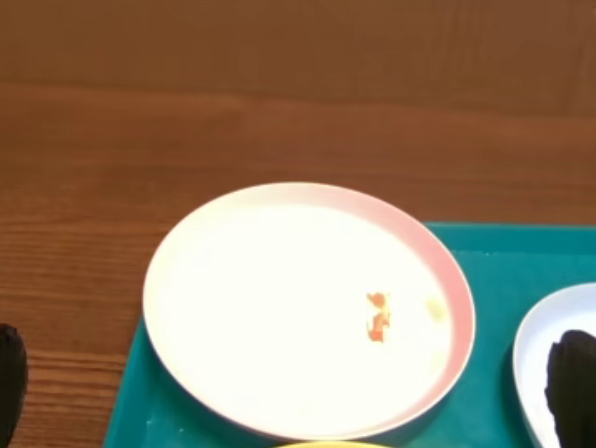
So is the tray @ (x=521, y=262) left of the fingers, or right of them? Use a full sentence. To center on the tray @ (x=521, y=262), the arm must translate right.
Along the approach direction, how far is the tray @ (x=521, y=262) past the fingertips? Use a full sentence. Looking down the gripper's axis, the fingertips are behind the tray @ (x=521, y=262) by 24.3 centimetres.
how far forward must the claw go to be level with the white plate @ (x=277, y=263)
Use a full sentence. The axial distance from the jaws to the white plate @ (x=277, y=263) is 21.6 centimetres.
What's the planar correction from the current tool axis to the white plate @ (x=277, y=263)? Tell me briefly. Shift 0.7 centimetres left and 14.0 centimetres down.
